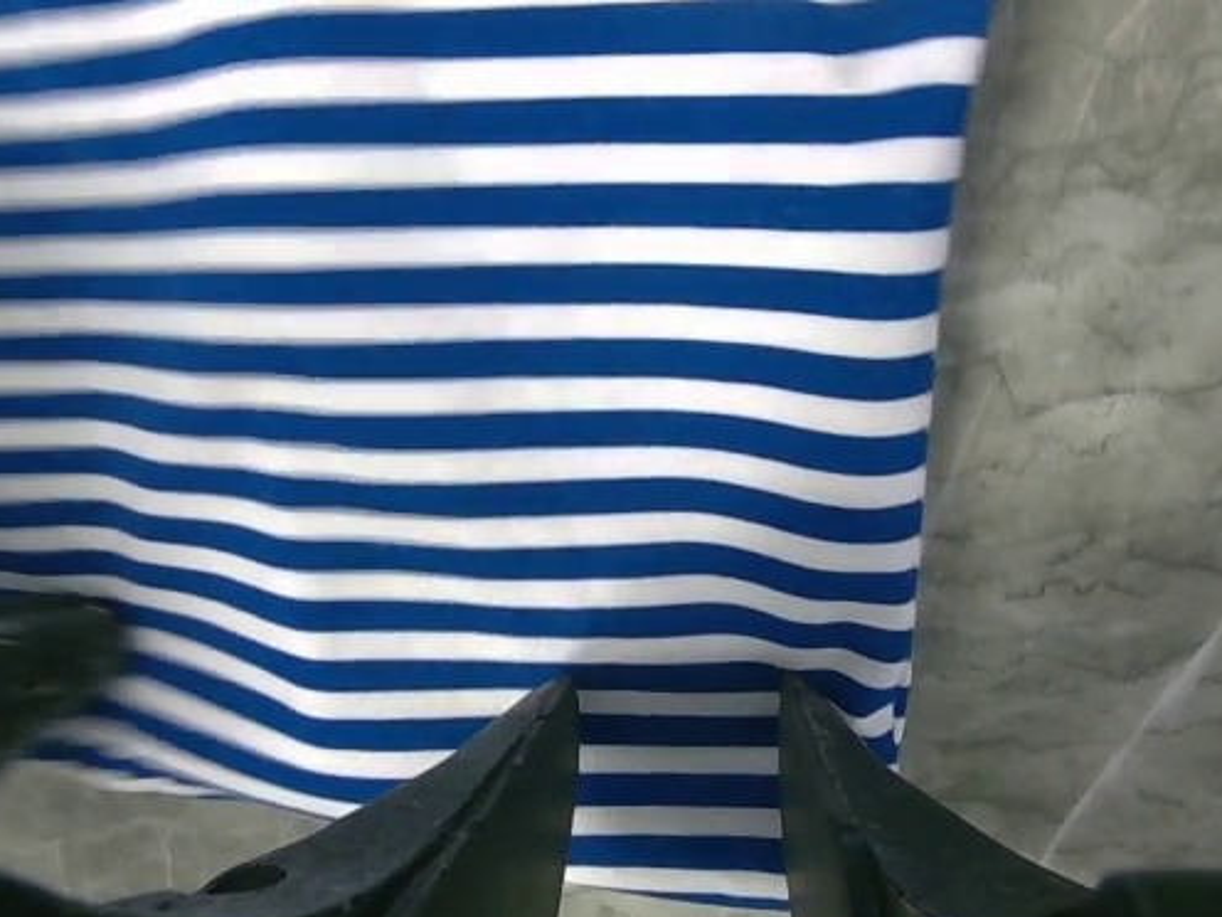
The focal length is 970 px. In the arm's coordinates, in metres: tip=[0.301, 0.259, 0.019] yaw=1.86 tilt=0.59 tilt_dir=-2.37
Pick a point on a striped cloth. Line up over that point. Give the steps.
Striped cloth: at (439, 356)
Where the gripper would land: (687, 691)
Gap right in the picture ≈ -0.037 m
Gap up in the picture ≈ 0.052 m
Picture right, in the arm's axes = (cos(yaw), sin(yaw)) = (cos(1.86), sin(1.86)) = (-0.285, 0.958)
Picture up, in the arm's axes = (-sin(yaw), cos(yaw)) = (-0.958, -0.285)
Move = gap right · picture right + gap up · picture up = -0.037 · (-0.285, 0.958) + 0.052 · (-0.958, -0.285) = (-0.039, -0.050) m
Target = tip + move = (0.301, 0.259) + (-0.039, -0.050) = (0.262, 0.209) m
Length of the move = √((-0.039)² + (-0.050)²) = 0.063 m
Already lined up (within 0.02 m)? 0.063 ≥ 0.02, so no
